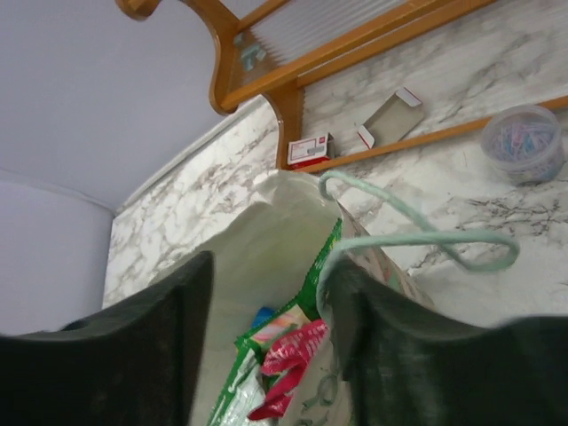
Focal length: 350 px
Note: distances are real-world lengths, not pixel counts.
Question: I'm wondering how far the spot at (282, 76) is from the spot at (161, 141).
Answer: ~48.2 cm

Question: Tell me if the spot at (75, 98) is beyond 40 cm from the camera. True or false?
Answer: true

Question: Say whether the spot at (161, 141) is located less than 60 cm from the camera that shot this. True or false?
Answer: false

